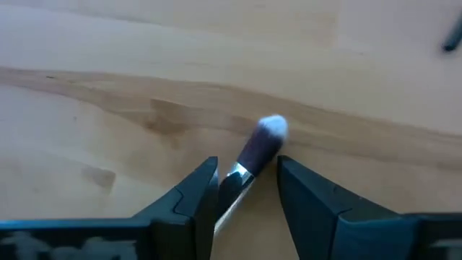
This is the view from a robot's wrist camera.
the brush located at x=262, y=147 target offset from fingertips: Right: 0.2 in; up: 0.3 in; forward: 0.2 in.
